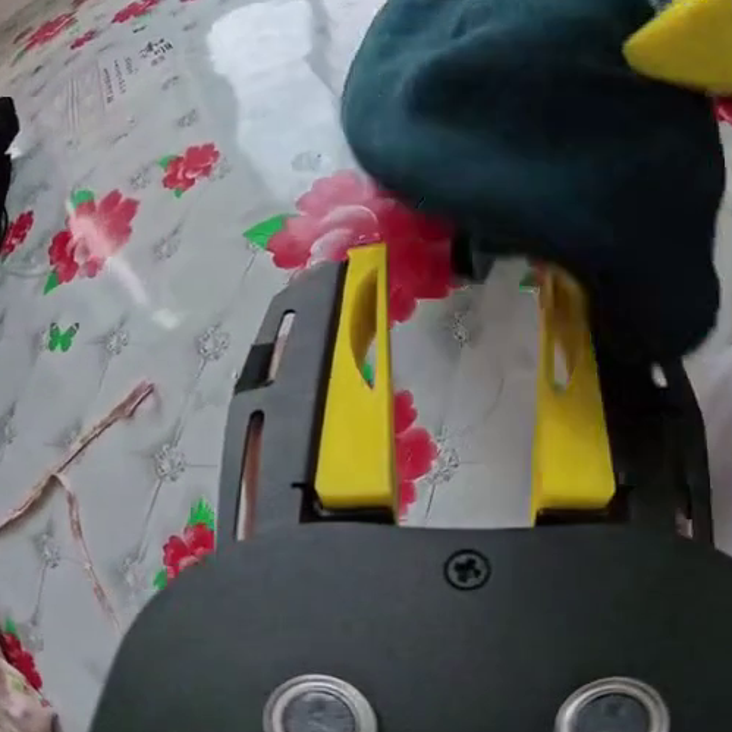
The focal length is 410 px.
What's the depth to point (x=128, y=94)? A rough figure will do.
Point (x=128, y=94) sits about 60 cm away.

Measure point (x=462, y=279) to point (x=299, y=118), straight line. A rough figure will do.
roughly 34 cm

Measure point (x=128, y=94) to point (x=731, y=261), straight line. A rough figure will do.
It's about 100 cm.

